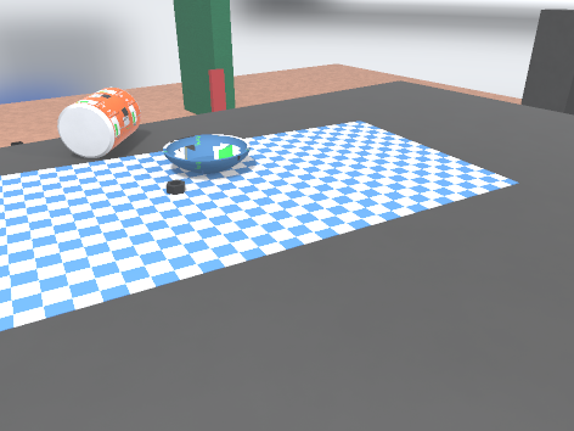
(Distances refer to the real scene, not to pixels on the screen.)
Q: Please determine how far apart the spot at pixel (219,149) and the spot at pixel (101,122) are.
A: around 15.2 cm
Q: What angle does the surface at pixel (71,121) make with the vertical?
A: around 0°
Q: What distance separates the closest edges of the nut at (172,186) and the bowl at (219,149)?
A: around 2.3 cm
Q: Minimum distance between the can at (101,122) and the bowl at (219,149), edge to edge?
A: around 7.4 cm
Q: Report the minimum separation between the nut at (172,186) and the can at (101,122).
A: around 13.9 cm
